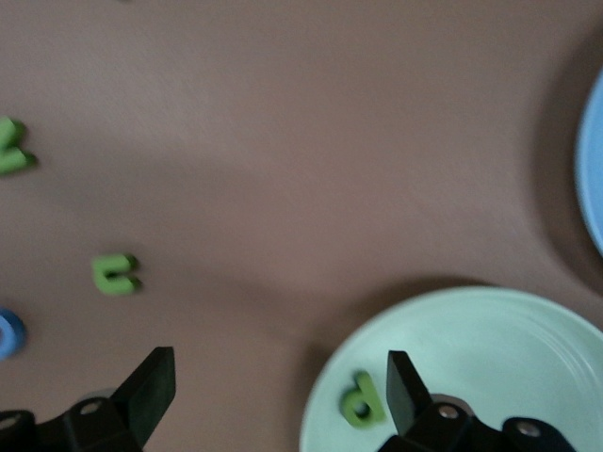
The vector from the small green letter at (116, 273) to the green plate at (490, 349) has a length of 24.0 cm.
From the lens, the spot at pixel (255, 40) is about 21.7 cm away.
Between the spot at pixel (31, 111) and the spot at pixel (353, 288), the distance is 23.1 cm.
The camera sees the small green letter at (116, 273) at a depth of 23.4 cm.
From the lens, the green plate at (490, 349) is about 22.3 cm away.
